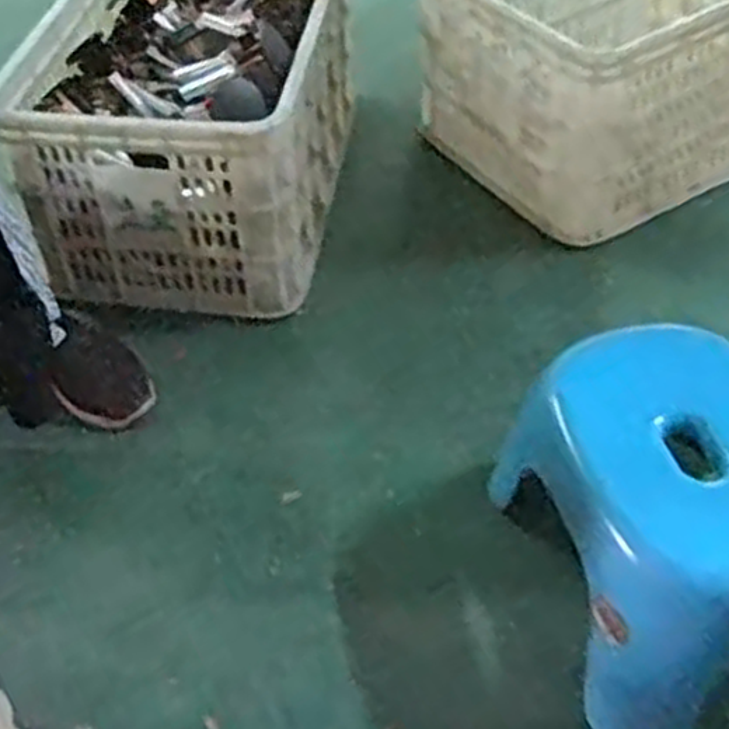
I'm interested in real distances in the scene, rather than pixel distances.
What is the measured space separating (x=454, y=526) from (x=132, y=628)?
325mm

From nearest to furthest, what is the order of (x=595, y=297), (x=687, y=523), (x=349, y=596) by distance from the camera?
(x=687, y=523) < (x=349, y=596) < (x=595, y=297)

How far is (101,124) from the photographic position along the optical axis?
3.534 ft

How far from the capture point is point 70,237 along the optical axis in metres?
1.222

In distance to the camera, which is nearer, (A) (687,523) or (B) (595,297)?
(A) (687,523)

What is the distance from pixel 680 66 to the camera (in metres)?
1.257

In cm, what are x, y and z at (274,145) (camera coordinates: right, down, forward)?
(-10.2, -24.7, 110.7)

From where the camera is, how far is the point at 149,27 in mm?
1376

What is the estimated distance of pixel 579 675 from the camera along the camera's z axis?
3.061ft

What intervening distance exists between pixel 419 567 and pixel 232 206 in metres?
0.443

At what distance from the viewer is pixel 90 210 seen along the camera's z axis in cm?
119.0

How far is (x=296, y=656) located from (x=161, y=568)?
158 millimetres

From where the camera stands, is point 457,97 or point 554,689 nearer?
point 554,689

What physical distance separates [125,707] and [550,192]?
800mm

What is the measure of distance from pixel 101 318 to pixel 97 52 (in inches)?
14.71

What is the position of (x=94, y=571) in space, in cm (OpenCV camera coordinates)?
(-26.9, 19.9, 101.7)

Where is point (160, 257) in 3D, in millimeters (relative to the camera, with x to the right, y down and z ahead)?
(-253, -134, 1226)

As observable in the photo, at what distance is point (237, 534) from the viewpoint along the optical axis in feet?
3.522

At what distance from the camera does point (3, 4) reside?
8.126 feet

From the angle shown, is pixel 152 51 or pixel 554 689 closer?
pixel 554 689

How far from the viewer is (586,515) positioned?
2.953 feet

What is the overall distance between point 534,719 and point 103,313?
0.666m

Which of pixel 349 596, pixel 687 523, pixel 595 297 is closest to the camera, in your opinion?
pixel 687 523
